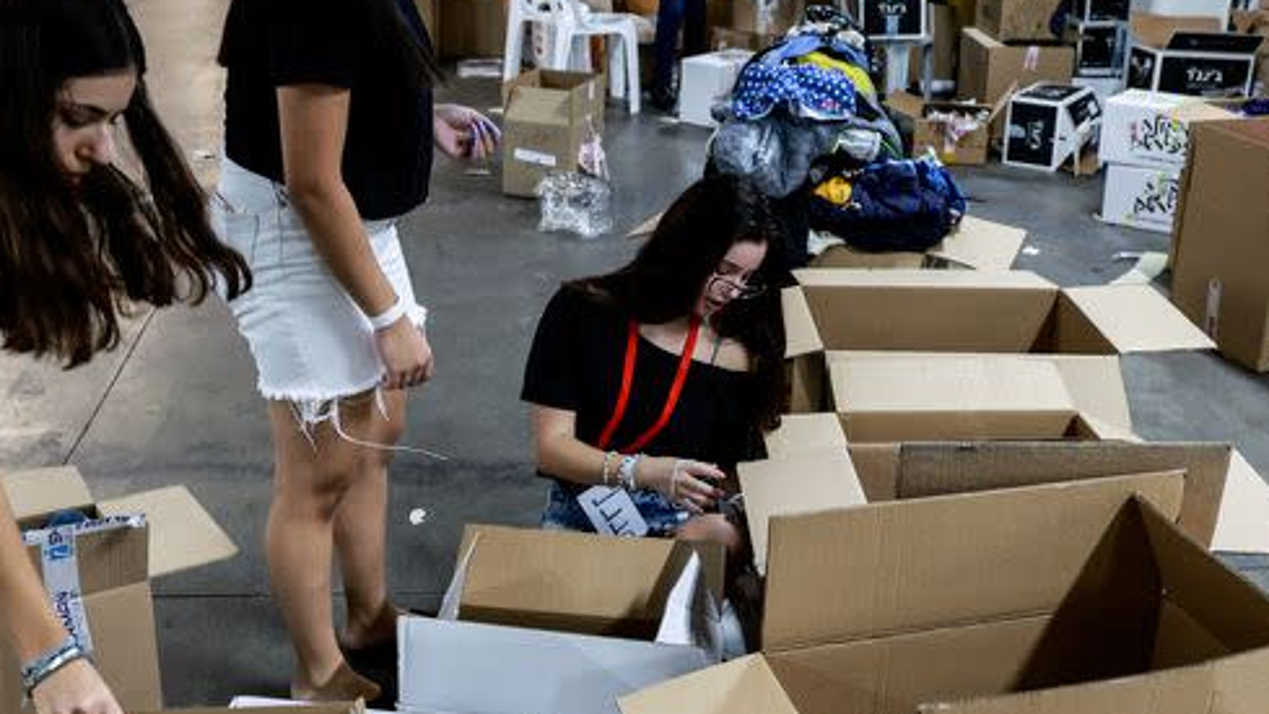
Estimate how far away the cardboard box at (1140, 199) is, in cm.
480.5
